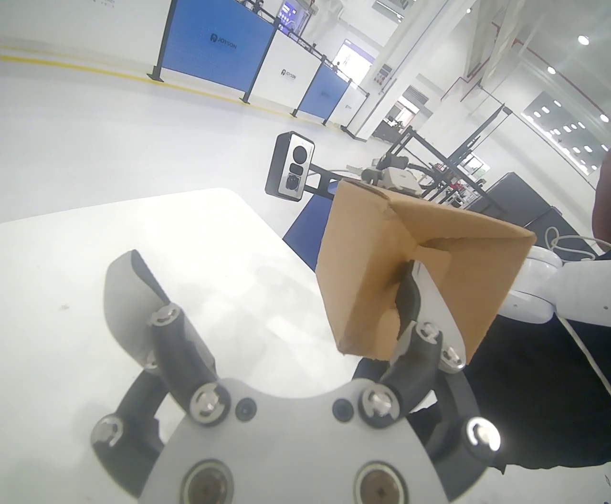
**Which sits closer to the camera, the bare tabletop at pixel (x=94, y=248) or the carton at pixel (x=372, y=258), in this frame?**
carton

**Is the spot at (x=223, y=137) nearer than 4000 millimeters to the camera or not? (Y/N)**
Y

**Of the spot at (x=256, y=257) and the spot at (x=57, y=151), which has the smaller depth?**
spot at (x=256, y=257)

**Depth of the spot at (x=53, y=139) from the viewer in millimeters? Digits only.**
1299

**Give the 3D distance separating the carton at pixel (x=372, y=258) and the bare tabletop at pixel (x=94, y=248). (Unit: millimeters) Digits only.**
457

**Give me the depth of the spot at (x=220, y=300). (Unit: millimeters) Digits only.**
437

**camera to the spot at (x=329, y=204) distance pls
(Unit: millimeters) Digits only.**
695

